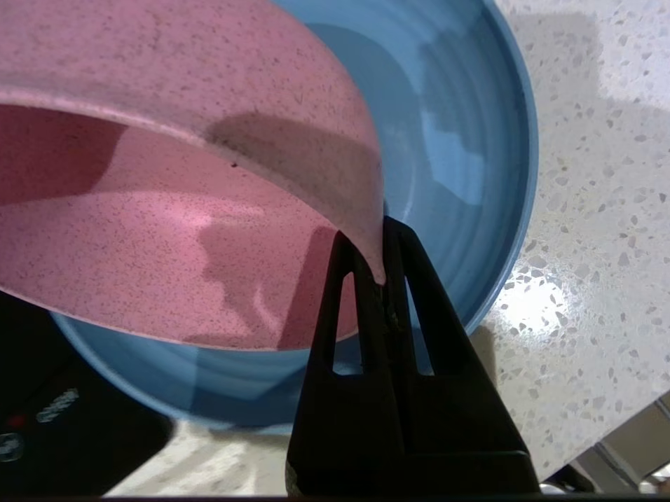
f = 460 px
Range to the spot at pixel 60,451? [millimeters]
about 213 millimeters
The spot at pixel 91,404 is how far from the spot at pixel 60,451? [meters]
about 0.029 meters
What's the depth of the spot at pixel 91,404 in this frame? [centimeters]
about 21.0 centimeters
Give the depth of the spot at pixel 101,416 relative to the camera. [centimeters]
about 20.9 centimeters
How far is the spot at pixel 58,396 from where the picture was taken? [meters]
about 0.213 meters
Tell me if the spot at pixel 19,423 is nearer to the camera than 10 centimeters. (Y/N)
N
